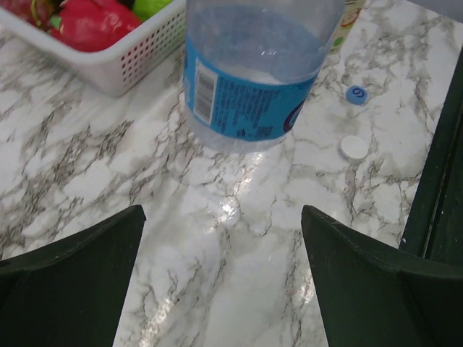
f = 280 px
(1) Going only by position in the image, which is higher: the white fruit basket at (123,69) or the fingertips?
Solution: the white fruit basket at (123,69)
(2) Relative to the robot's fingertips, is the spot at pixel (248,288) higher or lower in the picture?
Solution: lower
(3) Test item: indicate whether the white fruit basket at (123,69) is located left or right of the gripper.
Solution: left
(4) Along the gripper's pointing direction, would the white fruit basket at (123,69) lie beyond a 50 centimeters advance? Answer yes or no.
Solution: no
